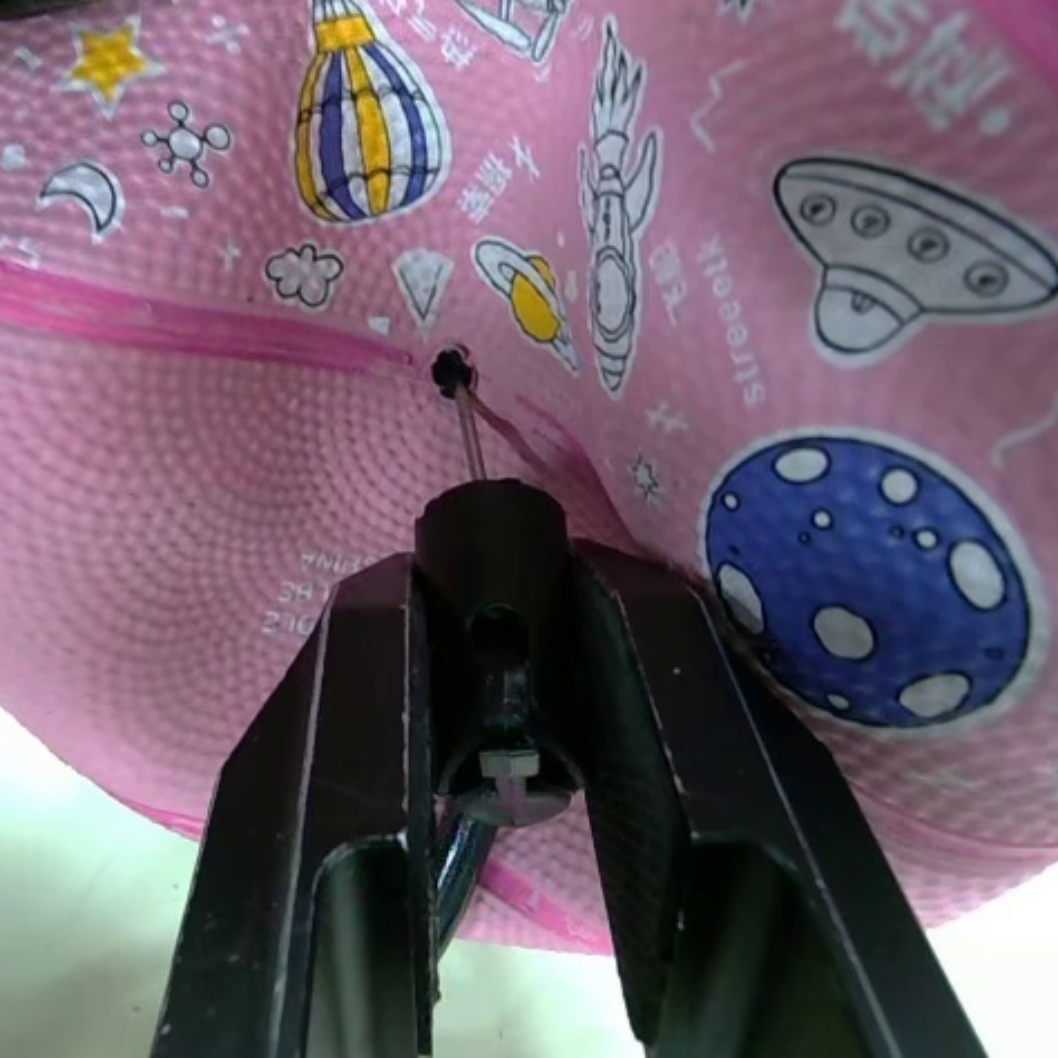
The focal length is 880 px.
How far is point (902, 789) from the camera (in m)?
0.072
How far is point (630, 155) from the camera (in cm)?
6.8
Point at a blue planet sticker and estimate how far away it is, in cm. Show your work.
Location: (867, 581)
Endpoints: (773, 442), (968, 714)
Span in the image = √((968 − 773)² + (714 − 442)²) = 335 px
Physical span ≈ 2.5 cm
Depth = focal length × physical span ÷ span in the image = 880 × 2.5 ÷ 335 = 6.6 cm
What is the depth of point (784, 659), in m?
0.073
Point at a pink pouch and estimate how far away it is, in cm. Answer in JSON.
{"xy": [79, 302], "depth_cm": 8.8}
